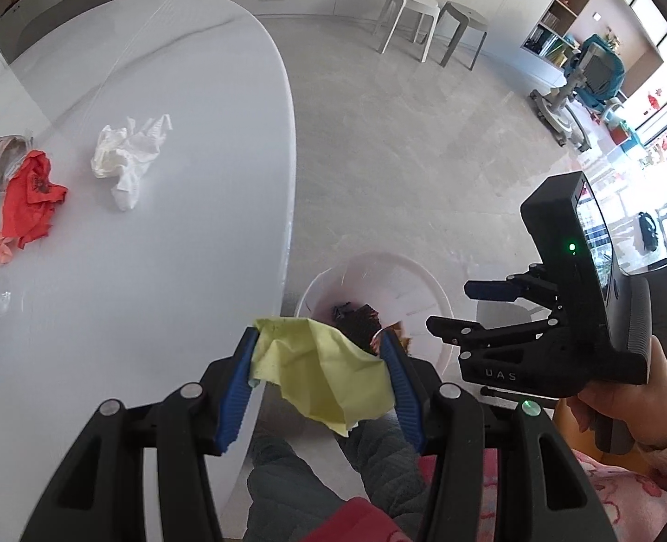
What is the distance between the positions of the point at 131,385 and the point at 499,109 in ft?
6.77

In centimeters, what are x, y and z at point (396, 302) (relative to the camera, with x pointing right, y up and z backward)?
(11.5, -5.7, -50.5)

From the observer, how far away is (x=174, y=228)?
17.7 centimetres

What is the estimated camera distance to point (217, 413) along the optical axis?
0.07 metres

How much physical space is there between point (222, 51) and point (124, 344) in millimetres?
311

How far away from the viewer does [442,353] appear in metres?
0.37

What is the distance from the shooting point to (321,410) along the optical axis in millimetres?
99

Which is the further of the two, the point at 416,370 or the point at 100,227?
the point at 100,227

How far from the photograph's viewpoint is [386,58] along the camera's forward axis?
4.228 ft

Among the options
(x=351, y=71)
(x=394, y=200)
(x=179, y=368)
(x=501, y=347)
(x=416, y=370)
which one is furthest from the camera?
(x=351, y=71)

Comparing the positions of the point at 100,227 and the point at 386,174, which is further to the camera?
the point at 386,174

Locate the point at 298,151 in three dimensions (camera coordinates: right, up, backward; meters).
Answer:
(-0.131, 0.466, -1.027)

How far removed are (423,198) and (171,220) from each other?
3.395 ft

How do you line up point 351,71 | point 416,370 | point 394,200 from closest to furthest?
point 416,370 → point 394,200 → point 351,71

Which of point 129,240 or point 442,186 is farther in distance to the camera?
point 442,186

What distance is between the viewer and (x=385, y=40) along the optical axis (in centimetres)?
121.1

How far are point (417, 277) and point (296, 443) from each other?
0.69 meters

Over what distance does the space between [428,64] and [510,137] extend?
0.67m

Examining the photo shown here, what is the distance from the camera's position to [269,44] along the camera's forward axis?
0.24 meters

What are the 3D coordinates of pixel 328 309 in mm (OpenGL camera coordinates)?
(-11, -79, -567)

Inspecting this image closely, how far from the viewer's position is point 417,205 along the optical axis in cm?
104.9

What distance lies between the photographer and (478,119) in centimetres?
128.4

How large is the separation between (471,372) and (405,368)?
7.3 cm
